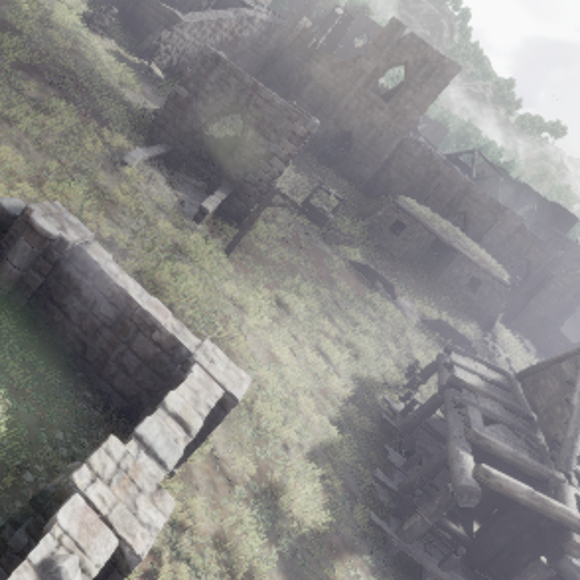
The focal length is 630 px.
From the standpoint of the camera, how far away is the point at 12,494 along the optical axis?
10177mm

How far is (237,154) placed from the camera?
27.2 m

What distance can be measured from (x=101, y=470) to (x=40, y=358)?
4920 mm

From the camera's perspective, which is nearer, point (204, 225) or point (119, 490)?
point (119, 490)

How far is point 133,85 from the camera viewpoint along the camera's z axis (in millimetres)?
33159

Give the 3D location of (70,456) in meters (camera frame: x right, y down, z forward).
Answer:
(-4.09, 3.00, 11.65)

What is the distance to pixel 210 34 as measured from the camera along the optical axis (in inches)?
1578

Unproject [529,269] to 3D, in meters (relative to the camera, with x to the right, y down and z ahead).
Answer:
(16.43, -1.99, 48.96)

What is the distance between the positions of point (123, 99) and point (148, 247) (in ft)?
42.0

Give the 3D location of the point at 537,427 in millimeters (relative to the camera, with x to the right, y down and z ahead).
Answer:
(7269, 3919, 21977)

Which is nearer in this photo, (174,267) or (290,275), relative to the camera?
(174,267)

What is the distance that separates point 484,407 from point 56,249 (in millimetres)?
14232

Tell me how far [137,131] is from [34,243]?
46.3 feet

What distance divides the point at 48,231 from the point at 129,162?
971 cm

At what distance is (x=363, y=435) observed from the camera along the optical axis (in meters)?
22.4

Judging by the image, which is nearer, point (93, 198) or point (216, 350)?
point (216, 350)

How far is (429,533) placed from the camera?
18.1 m

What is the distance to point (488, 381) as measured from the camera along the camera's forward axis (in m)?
24.8

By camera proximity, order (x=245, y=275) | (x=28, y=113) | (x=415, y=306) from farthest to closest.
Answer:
(x=415, y=306), (x=245, y=275), (x=28, y=113)

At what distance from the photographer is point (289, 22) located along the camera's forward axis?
4448 centimetres

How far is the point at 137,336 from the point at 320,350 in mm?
12671

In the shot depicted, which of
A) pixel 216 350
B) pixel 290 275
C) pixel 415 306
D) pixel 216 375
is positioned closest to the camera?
pixel 216 375

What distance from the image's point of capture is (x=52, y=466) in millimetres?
11163
